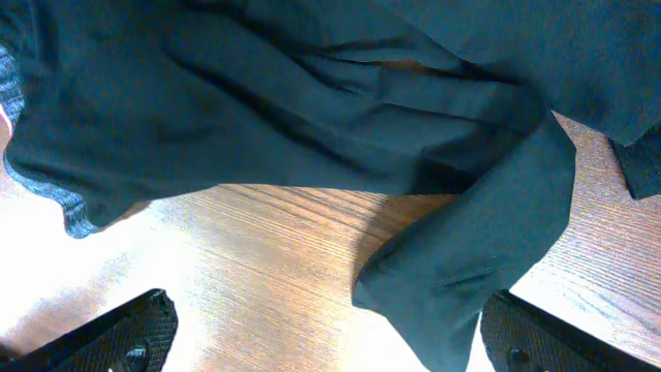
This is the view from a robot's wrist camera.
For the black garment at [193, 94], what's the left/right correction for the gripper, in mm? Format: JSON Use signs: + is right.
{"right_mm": -121}
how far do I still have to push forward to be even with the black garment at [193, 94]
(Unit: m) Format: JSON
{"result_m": 0.232}
